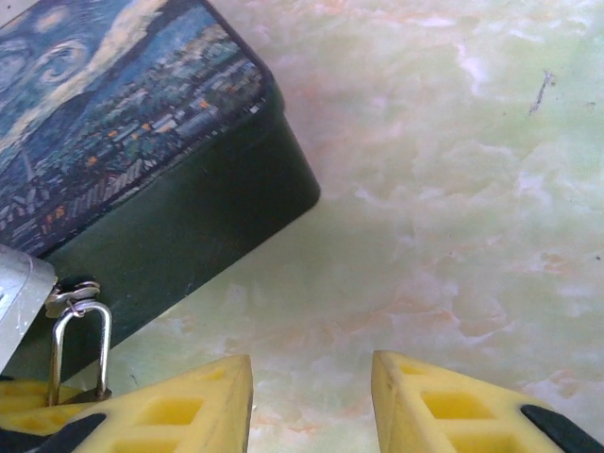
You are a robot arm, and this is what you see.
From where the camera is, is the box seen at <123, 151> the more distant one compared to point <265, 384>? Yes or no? no
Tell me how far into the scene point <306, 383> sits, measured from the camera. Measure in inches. 6.7
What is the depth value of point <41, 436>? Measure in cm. 12.4
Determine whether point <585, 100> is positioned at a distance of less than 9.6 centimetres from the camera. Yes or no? no
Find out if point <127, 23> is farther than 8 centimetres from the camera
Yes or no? yes
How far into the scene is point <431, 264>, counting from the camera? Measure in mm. 175
